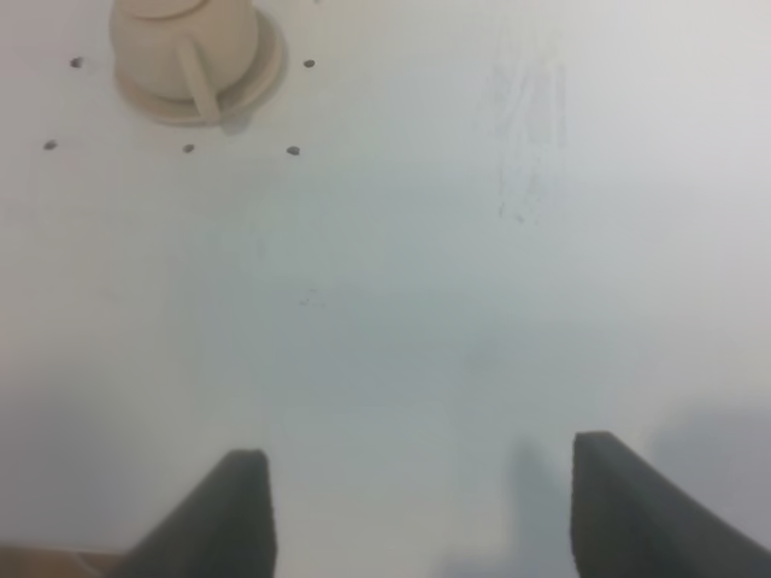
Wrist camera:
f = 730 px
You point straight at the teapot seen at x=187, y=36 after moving 4.1 inches left and 1.8 inches up.
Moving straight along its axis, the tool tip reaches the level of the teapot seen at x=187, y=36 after 13.3 inches.
